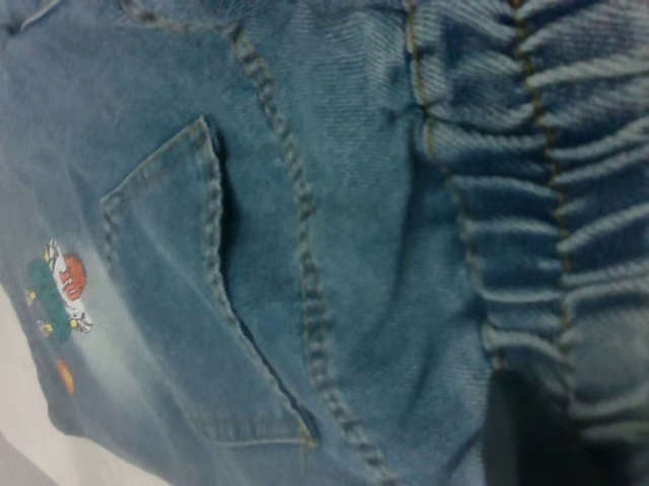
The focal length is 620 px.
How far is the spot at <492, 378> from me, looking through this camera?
About 122 millimetres from the camera.
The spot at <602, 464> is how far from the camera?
Depth: 106 millimetres.
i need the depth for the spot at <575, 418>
The spot at <575, 418> sits about 114 millimetres away.
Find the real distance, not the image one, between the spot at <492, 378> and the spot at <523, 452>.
My estimate is 27 millimetres.
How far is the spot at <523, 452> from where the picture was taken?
It's about 96 millimetres away.
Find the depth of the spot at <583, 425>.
Approximately 111 millimetres.
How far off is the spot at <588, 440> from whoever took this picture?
Looks like 110 millimetres.
